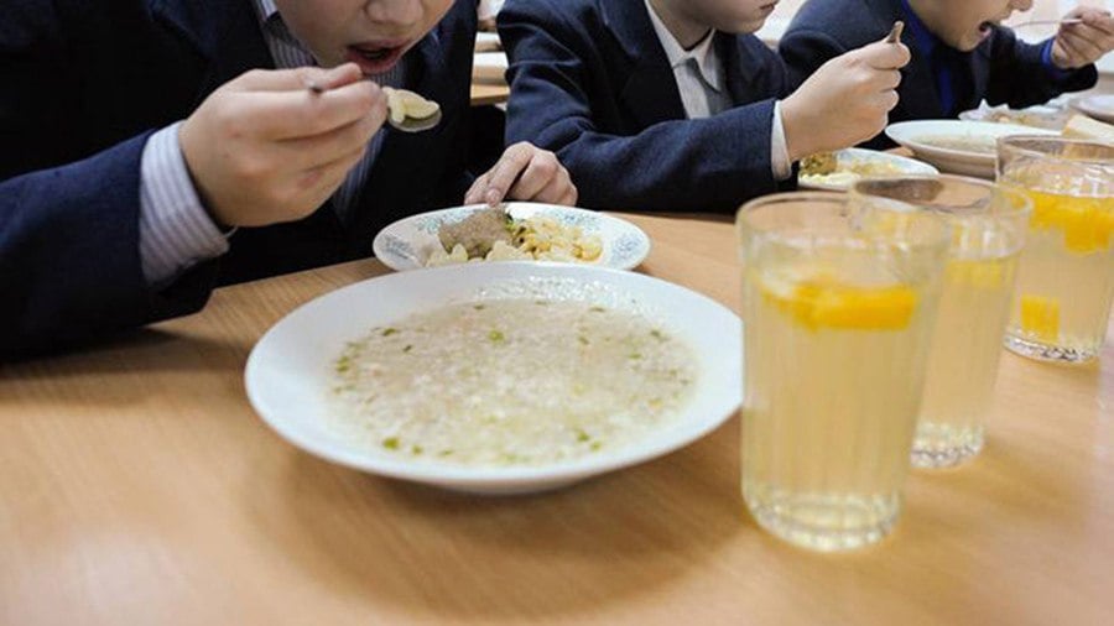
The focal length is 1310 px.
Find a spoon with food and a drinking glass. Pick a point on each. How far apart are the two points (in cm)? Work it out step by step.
Spoon with food: at (404, 109), depth ≈ 81.0 cm
Drinking glass: at (833, 359), depth ≈ 50.4 cm
Gap in the image plane ≈ 24.8 cm
Depth gap = 81.0 - 50.4 = 30.6 cm
Total distance = √(gap in the image plane² + depth gap²) = √(24.8² + 30.6²) = 39.4 cm
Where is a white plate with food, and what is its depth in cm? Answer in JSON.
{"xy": [498, 374], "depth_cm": 60.8}
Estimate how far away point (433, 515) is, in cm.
54.2
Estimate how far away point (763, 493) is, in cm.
53.5
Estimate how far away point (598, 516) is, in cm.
54.3
